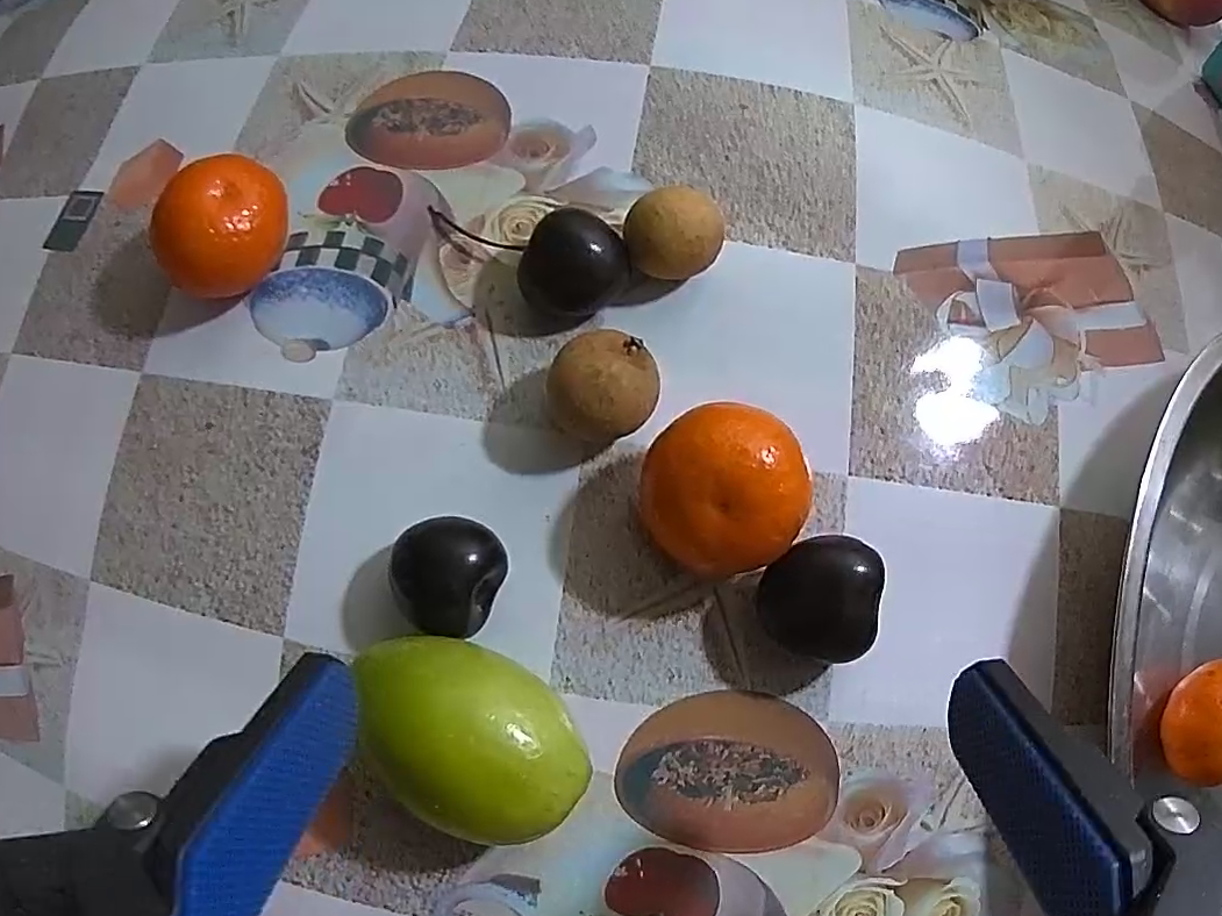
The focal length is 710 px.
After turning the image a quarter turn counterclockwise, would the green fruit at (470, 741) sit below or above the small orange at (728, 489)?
below
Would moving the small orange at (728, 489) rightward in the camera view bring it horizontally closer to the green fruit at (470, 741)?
no
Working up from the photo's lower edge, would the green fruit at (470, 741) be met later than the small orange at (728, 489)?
no
